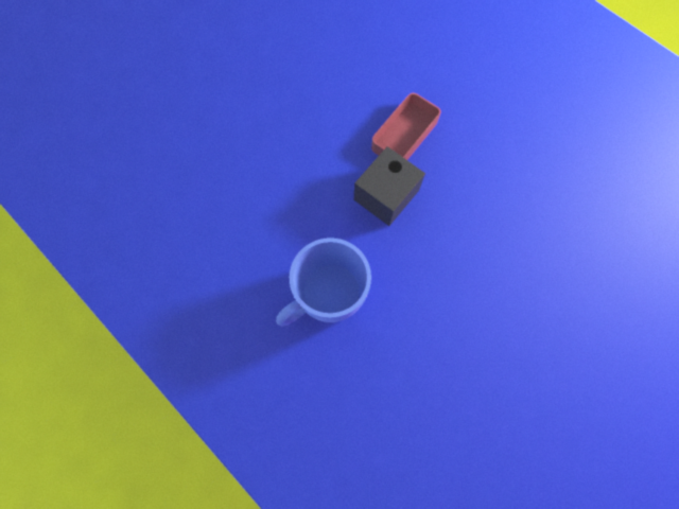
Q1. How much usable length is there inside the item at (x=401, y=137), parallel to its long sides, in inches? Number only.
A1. 3.4

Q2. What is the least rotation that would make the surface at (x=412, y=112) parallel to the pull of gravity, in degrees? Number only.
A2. 90

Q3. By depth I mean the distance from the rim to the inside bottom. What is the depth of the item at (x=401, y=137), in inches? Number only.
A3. 0.8

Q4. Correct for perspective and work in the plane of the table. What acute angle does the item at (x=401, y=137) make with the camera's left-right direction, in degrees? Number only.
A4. 52

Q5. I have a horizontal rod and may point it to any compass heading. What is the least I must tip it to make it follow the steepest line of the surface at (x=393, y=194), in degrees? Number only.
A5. 0

